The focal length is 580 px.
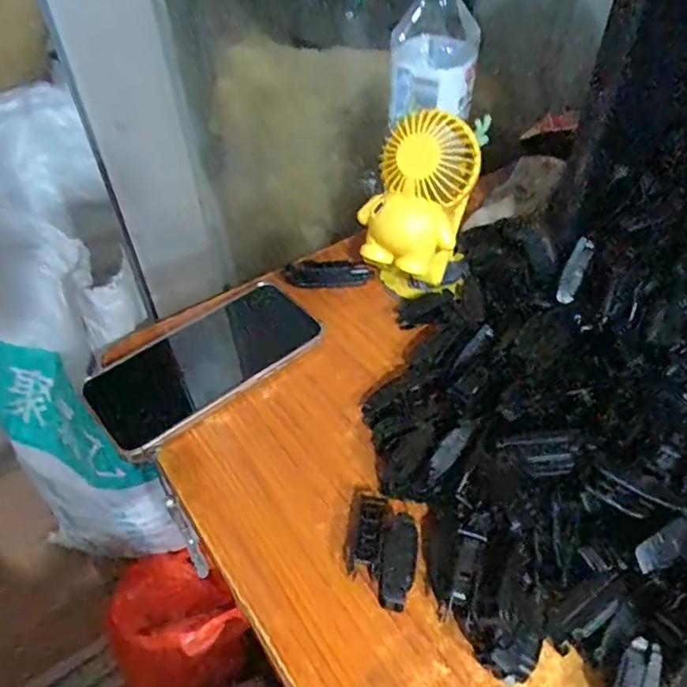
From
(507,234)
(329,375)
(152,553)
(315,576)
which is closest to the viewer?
(315,576)

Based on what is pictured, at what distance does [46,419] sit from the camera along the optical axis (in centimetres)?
61.6

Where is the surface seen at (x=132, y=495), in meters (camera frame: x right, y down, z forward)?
(-0.228, 0.164, 0.628)

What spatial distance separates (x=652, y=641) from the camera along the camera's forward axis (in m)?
0.274

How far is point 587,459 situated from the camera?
30.7 cm

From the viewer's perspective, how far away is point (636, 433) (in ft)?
1.012

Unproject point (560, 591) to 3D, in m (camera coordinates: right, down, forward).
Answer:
(0.110, 0.126, 0.295)

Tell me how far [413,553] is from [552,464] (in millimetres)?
90

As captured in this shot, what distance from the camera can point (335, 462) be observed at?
1.236ft

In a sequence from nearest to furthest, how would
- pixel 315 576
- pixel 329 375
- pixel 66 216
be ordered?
pixel 315 576
pixel 329 375
pixel 66 216

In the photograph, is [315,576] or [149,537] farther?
[149,537]

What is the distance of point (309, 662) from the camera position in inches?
11.61

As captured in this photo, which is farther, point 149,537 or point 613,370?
point 149,537

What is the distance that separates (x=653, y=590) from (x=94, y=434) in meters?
0.472

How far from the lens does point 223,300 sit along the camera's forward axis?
0.471 metres

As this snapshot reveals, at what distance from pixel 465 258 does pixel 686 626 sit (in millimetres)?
305

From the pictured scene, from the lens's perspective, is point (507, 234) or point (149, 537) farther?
point (149, 537)

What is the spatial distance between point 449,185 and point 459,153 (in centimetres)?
2.2

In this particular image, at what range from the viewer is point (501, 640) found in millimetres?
273

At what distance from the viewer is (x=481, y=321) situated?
1.351ft

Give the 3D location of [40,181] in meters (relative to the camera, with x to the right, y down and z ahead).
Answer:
(-0.339, -0.181, 0.651)

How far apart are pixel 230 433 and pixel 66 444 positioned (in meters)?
0.306

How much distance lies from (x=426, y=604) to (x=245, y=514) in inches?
4.63
